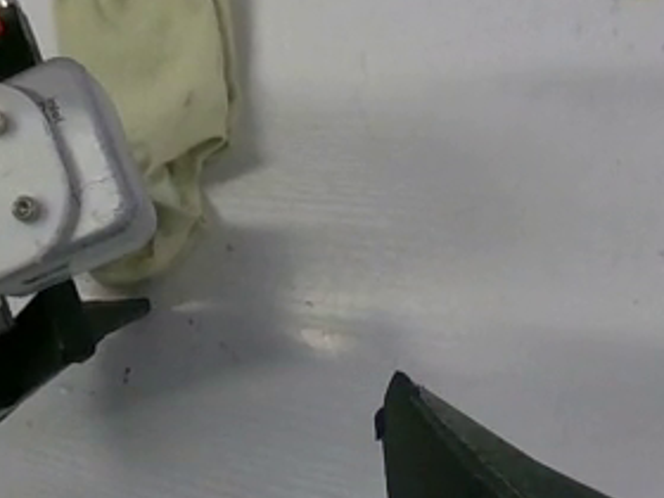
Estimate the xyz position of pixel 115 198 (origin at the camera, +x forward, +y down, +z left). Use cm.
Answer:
(18.6, -1.0, 4.4)

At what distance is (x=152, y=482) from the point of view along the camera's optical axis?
33.7 cm

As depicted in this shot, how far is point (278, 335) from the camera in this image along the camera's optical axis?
1.113ft

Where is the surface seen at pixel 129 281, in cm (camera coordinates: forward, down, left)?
(36.1, 1.3, 8.0)

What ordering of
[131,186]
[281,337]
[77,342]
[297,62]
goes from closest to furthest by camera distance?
[131,186]
[77,342]
[281,337]
[297,62]

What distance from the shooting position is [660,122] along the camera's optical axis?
0.32 metres

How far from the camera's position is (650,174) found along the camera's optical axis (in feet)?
1.04

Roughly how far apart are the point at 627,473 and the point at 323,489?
0.10 m

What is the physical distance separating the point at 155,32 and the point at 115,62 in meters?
0.02

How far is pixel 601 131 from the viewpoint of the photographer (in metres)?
0.33

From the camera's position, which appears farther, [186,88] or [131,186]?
[186,88]

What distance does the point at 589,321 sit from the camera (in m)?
0.31

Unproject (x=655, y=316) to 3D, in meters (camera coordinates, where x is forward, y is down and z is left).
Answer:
(0.305, 0.021, -0.098)

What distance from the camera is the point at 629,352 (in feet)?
1.00

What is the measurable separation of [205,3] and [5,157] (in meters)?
0.21

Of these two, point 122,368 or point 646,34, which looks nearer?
point 646,34

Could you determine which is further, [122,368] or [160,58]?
[160,58]

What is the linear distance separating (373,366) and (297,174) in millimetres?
79

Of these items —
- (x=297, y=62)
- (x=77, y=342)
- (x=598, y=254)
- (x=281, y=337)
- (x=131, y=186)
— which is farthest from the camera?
(x=297, y=62)

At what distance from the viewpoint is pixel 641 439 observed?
296mm

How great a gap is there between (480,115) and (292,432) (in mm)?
129

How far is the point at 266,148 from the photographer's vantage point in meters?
0.36
